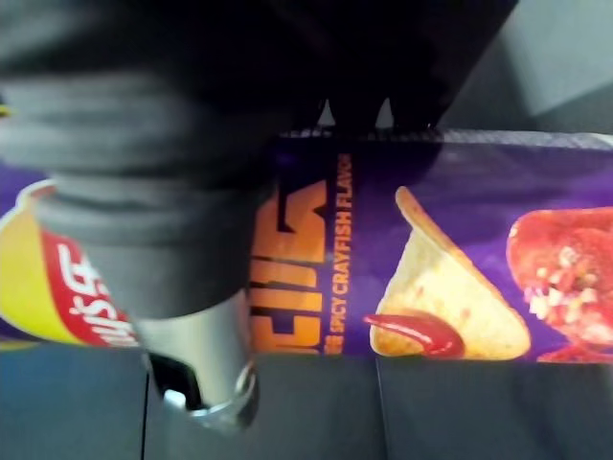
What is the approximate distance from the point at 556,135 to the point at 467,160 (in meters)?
0.031

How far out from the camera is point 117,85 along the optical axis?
0.128 feet

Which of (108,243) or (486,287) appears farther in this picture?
(486,287)

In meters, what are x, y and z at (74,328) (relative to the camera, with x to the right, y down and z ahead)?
(-0.061, 0.024, 0.079)

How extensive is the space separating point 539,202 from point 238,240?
2.97 inches

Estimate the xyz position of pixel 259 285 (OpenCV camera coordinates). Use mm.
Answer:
(-10, 11, 73)

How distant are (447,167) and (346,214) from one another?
2.9 cm

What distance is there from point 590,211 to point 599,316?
0.027m

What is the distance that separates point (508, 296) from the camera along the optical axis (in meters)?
0.074

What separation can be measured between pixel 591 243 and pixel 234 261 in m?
0.086

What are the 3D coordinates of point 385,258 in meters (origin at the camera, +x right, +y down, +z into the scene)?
(0.022, 0.005, 0.075)

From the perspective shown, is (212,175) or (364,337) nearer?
(212,175)

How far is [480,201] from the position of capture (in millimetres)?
74

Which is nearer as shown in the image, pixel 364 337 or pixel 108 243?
pixel 108 243

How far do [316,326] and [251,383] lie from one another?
23 mm

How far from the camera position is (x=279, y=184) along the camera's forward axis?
0.245ft

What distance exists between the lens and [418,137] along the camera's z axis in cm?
8.0

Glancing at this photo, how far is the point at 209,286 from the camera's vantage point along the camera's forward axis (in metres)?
0.059

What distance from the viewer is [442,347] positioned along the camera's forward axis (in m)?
0.078

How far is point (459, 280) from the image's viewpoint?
0.076m

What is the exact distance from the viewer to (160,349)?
64mm
